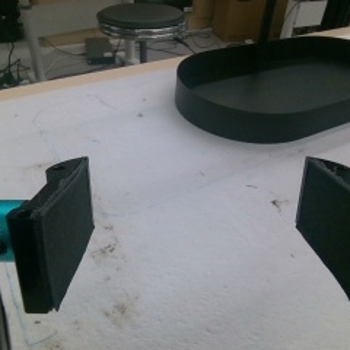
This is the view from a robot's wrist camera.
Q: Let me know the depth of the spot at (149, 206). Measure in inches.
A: Around 8.4 in.
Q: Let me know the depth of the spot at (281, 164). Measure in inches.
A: Around 10.2 in.
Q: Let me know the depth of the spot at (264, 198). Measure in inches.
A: Around 8.8 in.
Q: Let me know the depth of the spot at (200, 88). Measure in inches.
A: Around 14.0 in.
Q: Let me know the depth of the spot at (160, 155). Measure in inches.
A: Around 10.2 in.
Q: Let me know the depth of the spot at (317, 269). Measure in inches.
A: Around 7.1 in.
